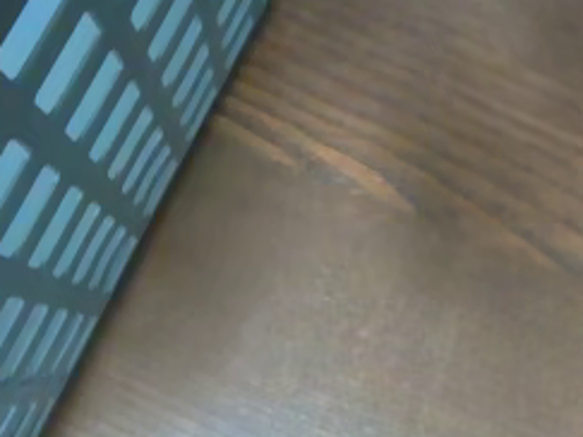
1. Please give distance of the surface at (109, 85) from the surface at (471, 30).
It's about 8.2 inches.
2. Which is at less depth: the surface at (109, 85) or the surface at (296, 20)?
The surface at (109, 85) is closest.
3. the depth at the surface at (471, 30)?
That's 15.6 inches.
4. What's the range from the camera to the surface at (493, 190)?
Maybe 14.8 inches.
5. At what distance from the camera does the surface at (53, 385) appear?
It's roughly 13.8 inches from the lens.
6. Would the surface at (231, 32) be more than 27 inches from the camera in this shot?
No.
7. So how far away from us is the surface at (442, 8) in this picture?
The surface at (442, 8) sits about 15.7 inches away.
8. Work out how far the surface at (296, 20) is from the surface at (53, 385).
I get 8.1 inches.
